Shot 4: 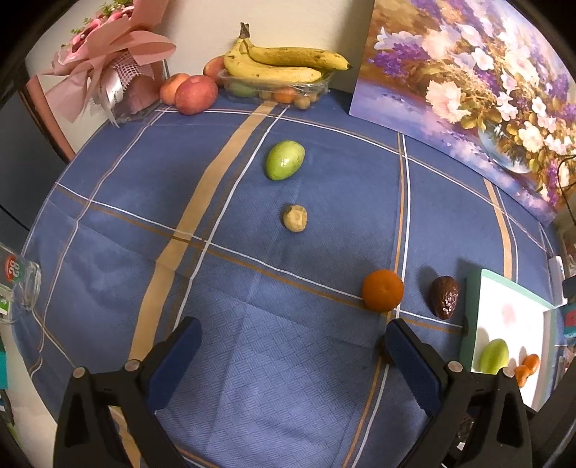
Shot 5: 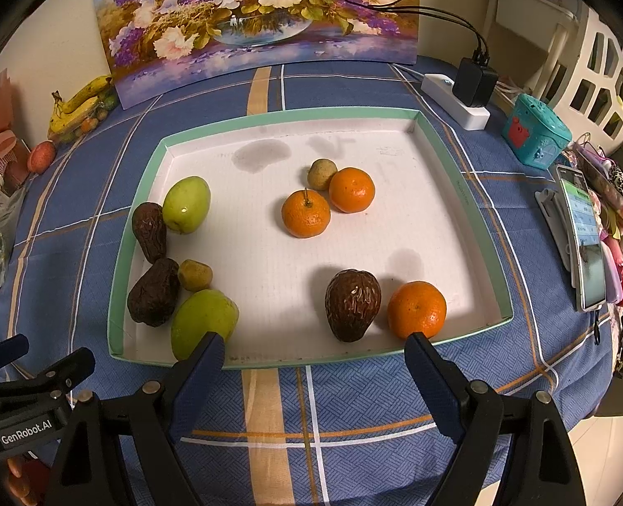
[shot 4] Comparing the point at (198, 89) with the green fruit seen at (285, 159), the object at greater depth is the point at (198, 89).
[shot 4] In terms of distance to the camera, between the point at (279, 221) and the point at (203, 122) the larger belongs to the point at (203, 122).
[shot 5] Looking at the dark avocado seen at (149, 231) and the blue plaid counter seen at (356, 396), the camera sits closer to the blue plaid counter.
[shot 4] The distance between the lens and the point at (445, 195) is 0.248 meters.
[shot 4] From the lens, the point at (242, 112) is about 0.294 meters away.
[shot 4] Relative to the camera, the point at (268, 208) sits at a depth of 0.224 meters.
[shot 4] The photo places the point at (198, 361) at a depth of 0.164 meters.
